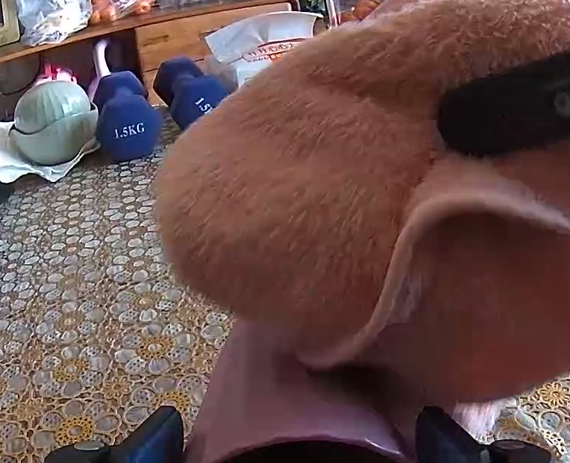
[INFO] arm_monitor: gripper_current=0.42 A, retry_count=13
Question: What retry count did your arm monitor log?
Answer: 13

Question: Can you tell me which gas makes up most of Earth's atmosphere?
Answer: Nitrogen

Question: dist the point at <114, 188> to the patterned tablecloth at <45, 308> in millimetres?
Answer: 173 mm.

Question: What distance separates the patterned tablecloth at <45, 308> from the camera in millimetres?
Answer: 329 mm.

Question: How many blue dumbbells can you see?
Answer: Two

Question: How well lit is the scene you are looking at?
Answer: It is lit well enough to see clearly, with brighter light toward the back.

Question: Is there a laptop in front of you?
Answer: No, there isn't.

